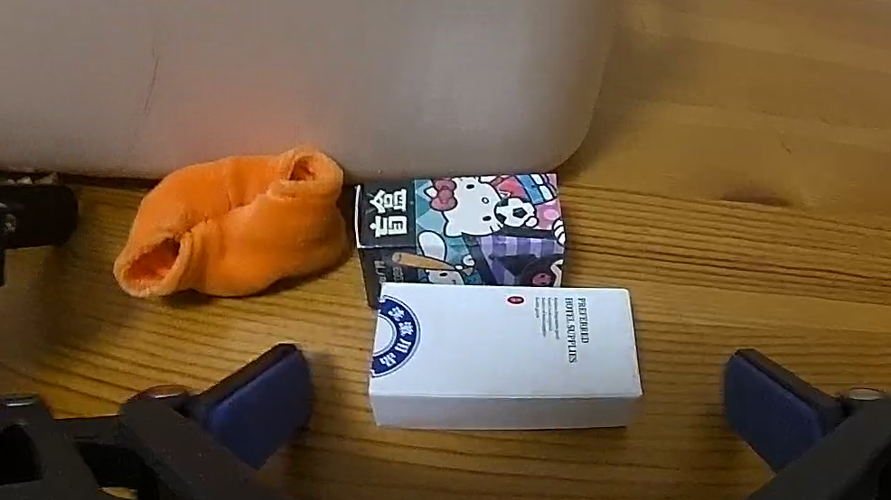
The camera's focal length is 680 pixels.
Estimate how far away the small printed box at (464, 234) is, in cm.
16.8
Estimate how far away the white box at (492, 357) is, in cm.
15.2
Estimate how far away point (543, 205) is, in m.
0.171
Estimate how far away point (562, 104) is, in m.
0.179
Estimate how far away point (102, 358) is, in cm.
15.1
